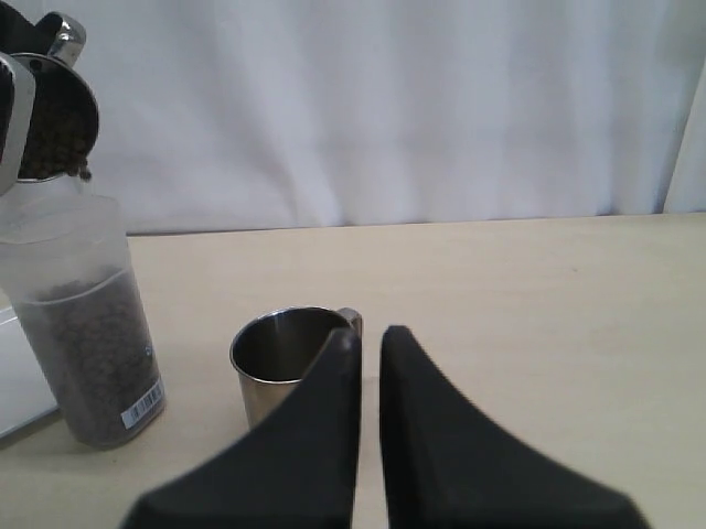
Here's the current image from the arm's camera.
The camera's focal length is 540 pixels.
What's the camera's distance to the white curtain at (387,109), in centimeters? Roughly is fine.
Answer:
62cm.
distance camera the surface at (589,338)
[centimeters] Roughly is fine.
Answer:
46cm.
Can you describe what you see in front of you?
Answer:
A metal cup is tipped over a clear plastic container holding small brown pieces, while another metal mug stands on a light wooden table in front of a white curtain and dark gripper fingers show at the bottom.
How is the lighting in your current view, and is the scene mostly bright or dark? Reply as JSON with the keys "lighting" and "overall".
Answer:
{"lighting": "soft and fairly even", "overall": "bright"}
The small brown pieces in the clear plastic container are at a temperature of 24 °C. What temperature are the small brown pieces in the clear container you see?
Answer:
24 °C
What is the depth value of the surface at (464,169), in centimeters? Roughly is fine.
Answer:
64cm.
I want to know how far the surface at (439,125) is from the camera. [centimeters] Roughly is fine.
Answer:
62cm.
